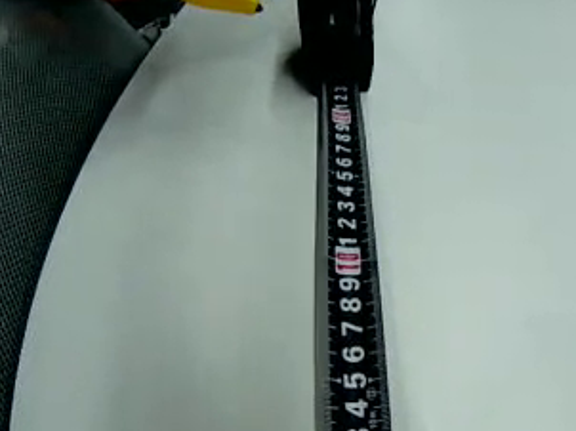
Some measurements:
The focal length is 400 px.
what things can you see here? a black tape measure, a white surface, something yellow, dark textured fabric
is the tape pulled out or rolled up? pulled out
Estimate the distance between the camera and point (140, 336). Answer in centimeters. 17.4
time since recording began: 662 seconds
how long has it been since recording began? 662 seconds
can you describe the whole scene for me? a black tape measure with white numbers and pinkish-red marks is stretched out over a smooth white surface with a curved edge. a dark, textured material fills the left side, and part of a yellow object with a dark tip pokes in at the top.
